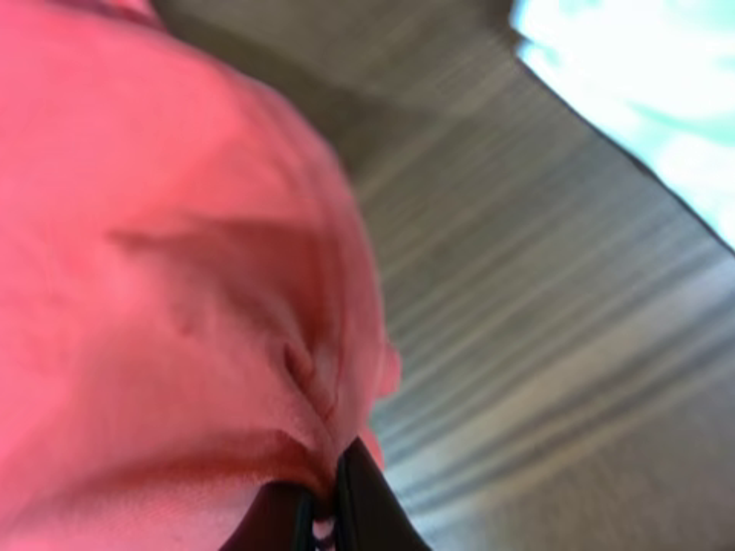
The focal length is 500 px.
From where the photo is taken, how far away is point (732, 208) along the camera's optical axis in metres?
0.19

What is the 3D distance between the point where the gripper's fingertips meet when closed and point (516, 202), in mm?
136

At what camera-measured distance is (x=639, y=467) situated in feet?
0.71

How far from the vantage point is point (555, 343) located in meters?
0.21

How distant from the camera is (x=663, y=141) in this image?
184mm

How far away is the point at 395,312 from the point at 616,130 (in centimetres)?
10.7

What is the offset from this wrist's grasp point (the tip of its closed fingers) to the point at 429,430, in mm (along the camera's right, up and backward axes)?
(34, -34, -127)

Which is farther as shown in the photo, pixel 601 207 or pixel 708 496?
pixel 708 496

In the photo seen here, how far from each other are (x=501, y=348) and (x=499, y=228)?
1.96 inches

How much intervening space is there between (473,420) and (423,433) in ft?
0.07

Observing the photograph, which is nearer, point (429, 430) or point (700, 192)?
point (700, 192)

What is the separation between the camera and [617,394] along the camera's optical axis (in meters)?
0.21

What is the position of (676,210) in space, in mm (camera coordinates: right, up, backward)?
(115, 24, -192)

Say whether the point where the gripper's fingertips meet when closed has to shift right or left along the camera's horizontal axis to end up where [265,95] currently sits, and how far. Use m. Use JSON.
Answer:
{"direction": "left", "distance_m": 0.033}

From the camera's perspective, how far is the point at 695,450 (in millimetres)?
212

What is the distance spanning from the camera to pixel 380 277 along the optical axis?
20.8cm

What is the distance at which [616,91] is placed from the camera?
179 mm

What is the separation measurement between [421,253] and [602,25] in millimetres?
98

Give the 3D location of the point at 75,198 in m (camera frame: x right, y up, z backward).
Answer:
(-0.123, 0.033, -0.200)

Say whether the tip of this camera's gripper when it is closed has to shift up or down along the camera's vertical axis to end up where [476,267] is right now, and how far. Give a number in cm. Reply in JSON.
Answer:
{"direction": "up", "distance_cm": 3.8}

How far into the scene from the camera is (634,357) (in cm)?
20.6

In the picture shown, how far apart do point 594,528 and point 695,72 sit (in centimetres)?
18.7

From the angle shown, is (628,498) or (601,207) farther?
(628,498)

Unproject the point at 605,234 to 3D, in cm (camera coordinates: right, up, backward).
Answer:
(9.1, 1.6, -19.6)

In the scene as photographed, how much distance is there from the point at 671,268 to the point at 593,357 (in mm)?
45
